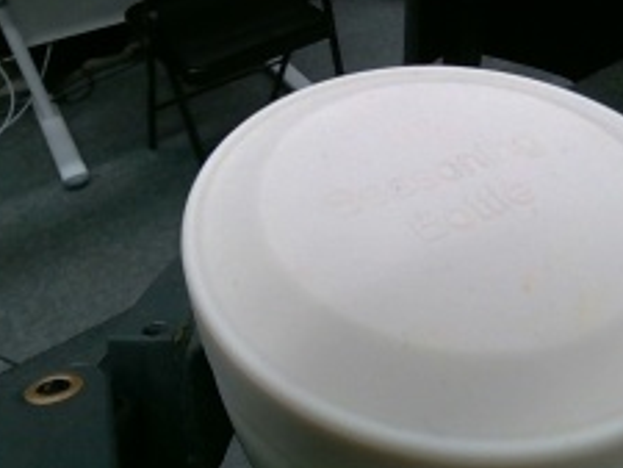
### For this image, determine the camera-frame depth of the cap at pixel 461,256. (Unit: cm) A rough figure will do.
7

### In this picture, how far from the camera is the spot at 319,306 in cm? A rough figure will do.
6

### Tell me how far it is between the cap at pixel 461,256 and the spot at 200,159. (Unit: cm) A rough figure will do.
184

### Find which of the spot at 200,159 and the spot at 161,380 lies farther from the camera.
spot at 200,159

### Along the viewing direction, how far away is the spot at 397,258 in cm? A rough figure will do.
7

